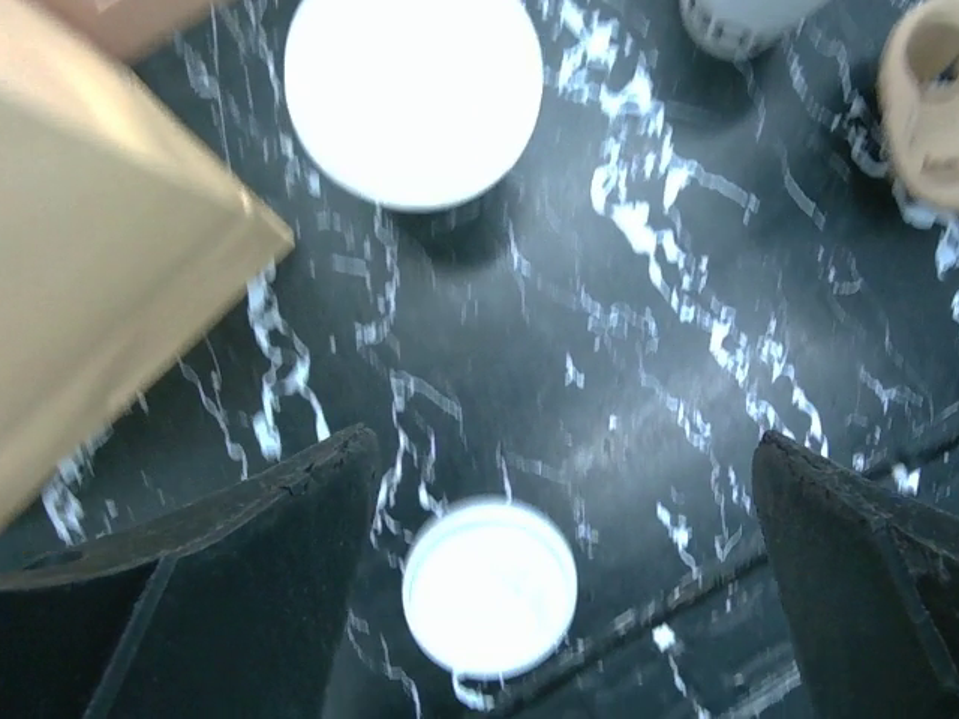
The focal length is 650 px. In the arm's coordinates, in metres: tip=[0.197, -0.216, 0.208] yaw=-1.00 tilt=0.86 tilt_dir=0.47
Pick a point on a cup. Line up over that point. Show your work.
Cup: at (737, 41)
Where the gripper would land: (523, 390)
Offset right in the image ≈ 0.108 m
Offset up in the image ≈ 0.180 m
Image right, in the arm's axes = (cos(yaw), sin(yaw)) = (cos(-1.00), sin(-1.00)) = (0.540, -0.841)
Image up, in the arm's axes = (-sin(yaw), cos(yaw)) = (0.841, 0.540)
Move = offset right * image right + offset up * image up = 0.108 * (0.540, -0.841) + 0.180 * (0.841, 0.540) = (0.210, 0.006) m
Goal = tip + move = (0.197, -0.216) + (0.210, 0.006) = (0.407, -0.210) m
Length of the move = sqrt(0.210^2 + 0.006^2) = 0.210 m
Lined up before the move (within 0.02 m)? 0.210 >= 0.02, so no
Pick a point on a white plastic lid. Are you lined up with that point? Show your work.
White plastic lid: at (411, 71)
Where the gripper would land: (523, 390)
Offset right in the image ≈ -0.045 m
Offset up in the image ≈ 0.118 m
Image right, in the arm's axes = (cos(yaw), sin(yaw)) = (cos(-1.00), sin(-1.00)) = (0.540, -0.841)
Image up, in the arm's axes = (-sin(yaw), cos(yaw)) = (0.841, 0.540)
Move = offset right * image right + offset up * image up = -0.045 * (0.540, -0.841) + 0.118 * (0.841, 0.540) = (0.075, 0.102) m
Goal = tip + move = (0.197, -0.216) + (0.075, 0.102) = (0.272, -0.114) m
Length of the move = sqrt(0.075^2 + 0.102^2) = 0.127 m
Lined up (within 0.02 m)? 0.127 >= 0.02, so no
